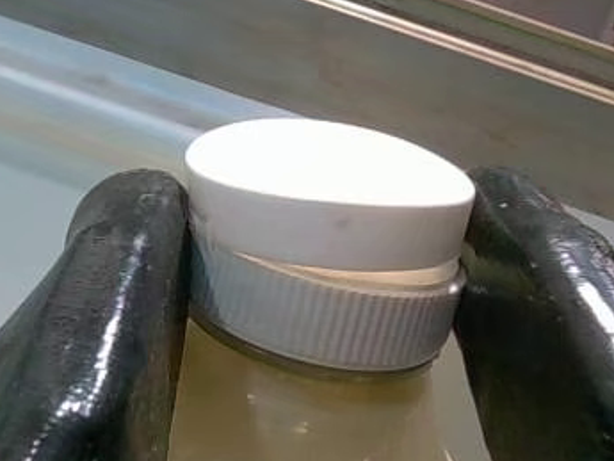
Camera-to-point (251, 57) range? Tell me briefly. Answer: 6.7 inches from the camera.
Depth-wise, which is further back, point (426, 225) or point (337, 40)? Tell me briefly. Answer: Point (337, 40) is further.
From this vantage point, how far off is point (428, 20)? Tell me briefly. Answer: 6.9 inches.
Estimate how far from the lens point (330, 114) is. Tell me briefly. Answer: Maybe 6.9 inches.
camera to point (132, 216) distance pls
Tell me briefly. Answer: Roughly 3.0 inches from the viewpoint.
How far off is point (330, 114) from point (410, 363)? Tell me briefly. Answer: 3.9 inches
